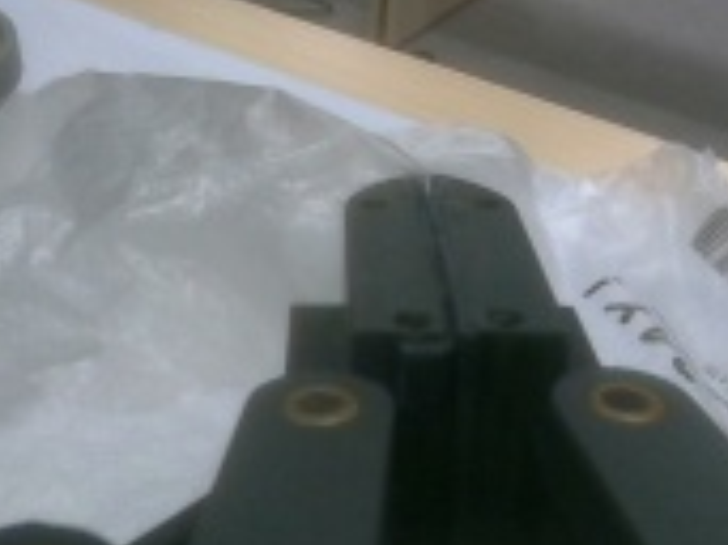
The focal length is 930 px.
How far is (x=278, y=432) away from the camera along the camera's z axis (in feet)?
0.225

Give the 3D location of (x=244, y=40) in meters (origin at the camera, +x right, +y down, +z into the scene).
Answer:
(-0.074, -0.144, 0.561)

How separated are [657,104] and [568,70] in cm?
20.4

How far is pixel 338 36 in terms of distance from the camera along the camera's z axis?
0.576 meters

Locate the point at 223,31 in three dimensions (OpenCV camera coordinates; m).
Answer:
(-0.088, -0.151, 0.569)

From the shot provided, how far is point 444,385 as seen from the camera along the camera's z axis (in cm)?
8.1

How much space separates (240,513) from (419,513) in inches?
1.07

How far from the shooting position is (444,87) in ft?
1.758

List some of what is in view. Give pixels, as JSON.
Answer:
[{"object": "bag", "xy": [78, 210]}]

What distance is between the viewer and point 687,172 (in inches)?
13.98

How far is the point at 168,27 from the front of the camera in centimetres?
56.7

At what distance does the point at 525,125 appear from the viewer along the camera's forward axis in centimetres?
50.8

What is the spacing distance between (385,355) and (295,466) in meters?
0.019

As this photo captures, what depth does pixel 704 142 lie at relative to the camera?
182.4 centimetres
